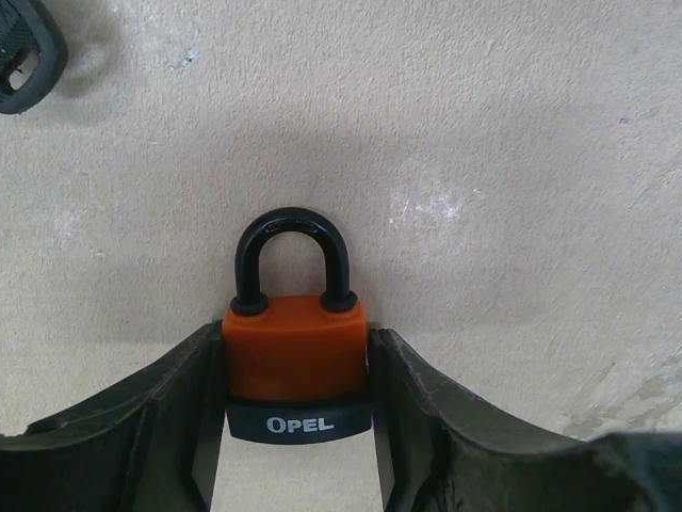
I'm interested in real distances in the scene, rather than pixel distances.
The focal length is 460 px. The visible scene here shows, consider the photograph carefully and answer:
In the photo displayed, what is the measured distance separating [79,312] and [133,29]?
3.38 inches

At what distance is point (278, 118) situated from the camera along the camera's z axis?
119 millimetres

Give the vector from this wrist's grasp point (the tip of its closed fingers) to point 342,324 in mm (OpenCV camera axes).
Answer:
(13, -6, -19)

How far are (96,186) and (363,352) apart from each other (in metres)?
0.088

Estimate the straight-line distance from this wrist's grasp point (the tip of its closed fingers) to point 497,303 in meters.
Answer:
0.065

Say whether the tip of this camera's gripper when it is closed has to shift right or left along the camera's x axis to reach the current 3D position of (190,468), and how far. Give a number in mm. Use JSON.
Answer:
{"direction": "left", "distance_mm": 19}

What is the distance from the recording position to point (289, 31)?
110 millimetres

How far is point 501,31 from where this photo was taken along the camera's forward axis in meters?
0.114

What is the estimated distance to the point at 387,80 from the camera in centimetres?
11.7

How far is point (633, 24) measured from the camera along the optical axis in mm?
116

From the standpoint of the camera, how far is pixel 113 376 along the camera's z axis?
15.3cm

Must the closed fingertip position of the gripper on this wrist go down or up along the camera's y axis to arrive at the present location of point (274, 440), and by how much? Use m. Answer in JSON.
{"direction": "down", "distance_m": 0.030}

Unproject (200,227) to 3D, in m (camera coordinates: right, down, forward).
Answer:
(-0.041, -0.008, 0.131)

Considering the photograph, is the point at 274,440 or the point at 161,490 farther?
the point at 274,440

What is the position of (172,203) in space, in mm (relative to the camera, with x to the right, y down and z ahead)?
(-47, -15, 127)

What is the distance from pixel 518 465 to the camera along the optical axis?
43 mm

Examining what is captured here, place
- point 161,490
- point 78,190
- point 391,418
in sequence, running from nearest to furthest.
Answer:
1. point 161,490
2. point 391,418
3. point 78,190

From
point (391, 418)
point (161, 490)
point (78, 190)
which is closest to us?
point (161, 490)

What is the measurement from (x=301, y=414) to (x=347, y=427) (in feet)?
0.051

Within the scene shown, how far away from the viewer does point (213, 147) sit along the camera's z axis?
4.76 inches

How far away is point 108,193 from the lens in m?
0.124

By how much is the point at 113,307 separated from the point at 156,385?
63 mm

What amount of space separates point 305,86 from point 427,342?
0.304 ft

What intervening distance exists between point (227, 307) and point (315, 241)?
0.119ft

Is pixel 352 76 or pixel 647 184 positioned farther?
pixel 647 184

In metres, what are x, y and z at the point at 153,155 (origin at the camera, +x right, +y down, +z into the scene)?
(-0.050, -0.027, 0.120)
